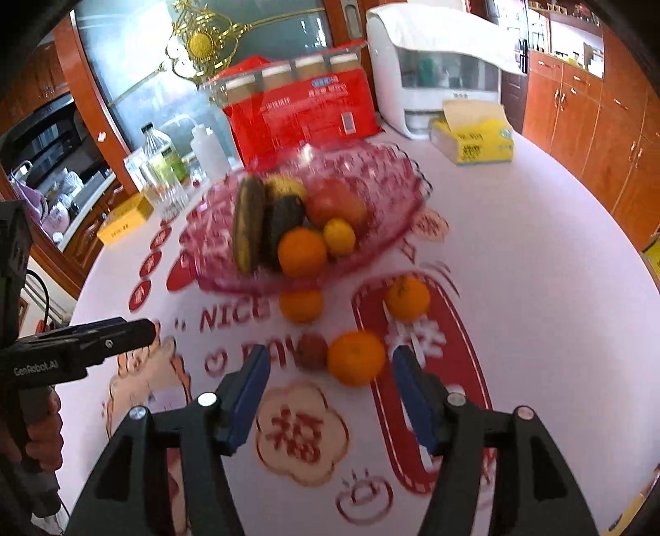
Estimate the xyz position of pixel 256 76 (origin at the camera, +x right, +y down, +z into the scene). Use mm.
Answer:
(-130, -363, 314)

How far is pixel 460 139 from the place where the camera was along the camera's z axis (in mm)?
321

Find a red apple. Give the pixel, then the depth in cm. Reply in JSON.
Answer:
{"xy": [336, 205], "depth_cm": 25.0}

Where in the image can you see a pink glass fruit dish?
(383, 173)

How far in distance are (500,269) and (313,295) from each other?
20.4cm

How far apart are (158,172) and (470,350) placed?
0.667m

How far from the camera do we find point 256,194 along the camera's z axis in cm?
22.7

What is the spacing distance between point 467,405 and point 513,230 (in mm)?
291

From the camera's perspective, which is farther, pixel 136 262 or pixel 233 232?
pixel 136 262

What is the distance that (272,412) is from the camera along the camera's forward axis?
0.196 metres

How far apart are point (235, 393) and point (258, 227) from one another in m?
0.175

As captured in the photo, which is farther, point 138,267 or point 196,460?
point 138,267

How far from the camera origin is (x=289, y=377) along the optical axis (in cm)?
21.4

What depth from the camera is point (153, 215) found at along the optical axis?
478 mm

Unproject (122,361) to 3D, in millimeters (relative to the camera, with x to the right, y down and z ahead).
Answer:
(-295, 110, 254)

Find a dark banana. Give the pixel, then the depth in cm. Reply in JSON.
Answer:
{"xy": [248, 222], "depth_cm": 21.6}

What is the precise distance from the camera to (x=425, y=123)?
1.280 feet

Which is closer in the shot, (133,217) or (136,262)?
(136,262)

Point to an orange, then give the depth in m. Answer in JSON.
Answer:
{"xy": [301, 252], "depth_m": 0.221}

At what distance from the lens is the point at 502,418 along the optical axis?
2.50 inches

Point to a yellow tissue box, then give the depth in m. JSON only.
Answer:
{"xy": [474, 140], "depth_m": 0.316}

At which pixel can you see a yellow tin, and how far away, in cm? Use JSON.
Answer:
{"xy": [124, 218], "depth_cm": 44.2}

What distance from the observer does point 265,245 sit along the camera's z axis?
0.244 metres
